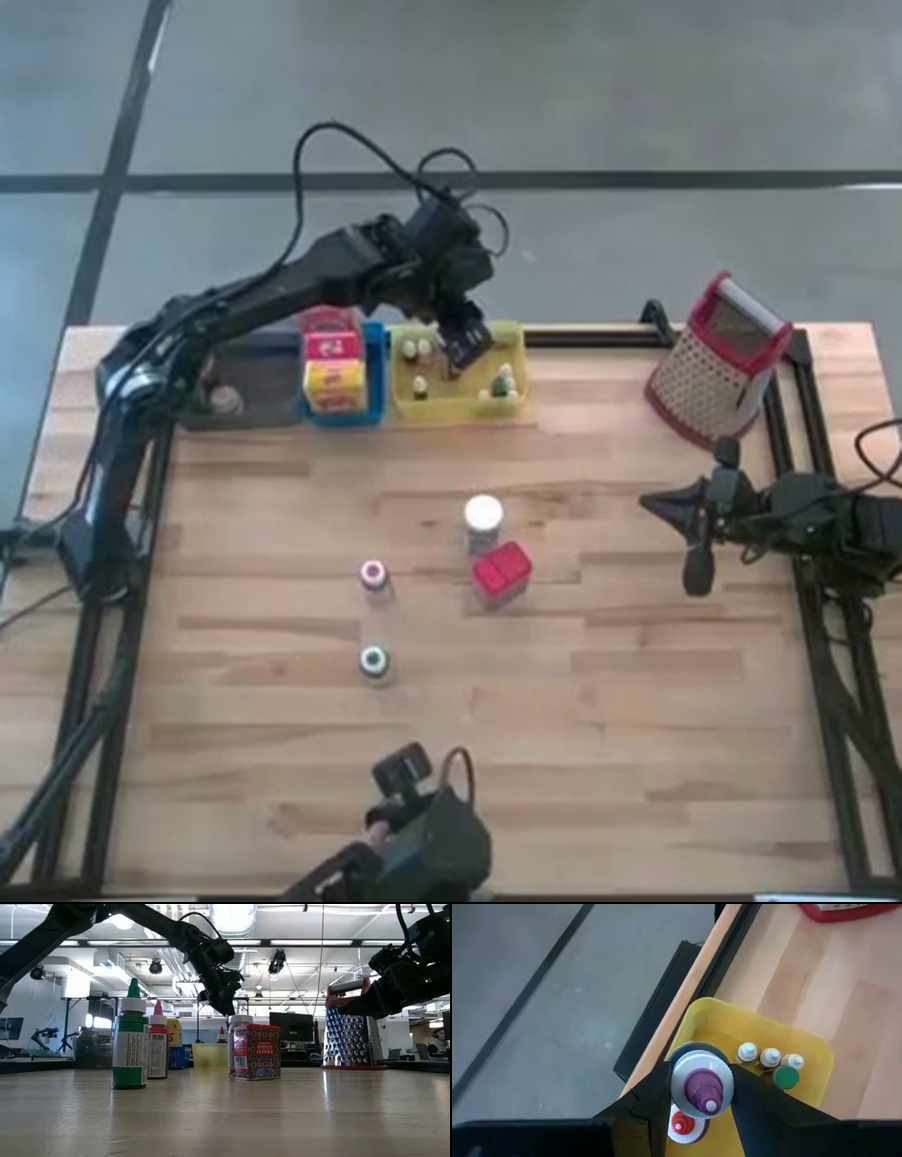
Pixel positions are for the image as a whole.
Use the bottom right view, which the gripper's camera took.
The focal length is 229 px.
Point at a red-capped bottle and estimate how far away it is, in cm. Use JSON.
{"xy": [680, 1125], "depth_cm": 13.8}
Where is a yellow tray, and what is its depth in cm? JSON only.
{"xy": [814, 1047], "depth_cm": 19.1}
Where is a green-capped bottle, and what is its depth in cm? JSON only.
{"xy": [786, 1078], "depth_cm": 18.3}
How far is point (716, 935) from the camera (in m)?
0.286
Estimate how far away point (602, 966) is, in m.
1.307
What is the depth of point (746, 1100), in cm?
8.1
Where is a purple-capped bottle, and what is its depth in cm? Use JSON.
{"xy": [703, 1088], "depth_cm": 8.5}
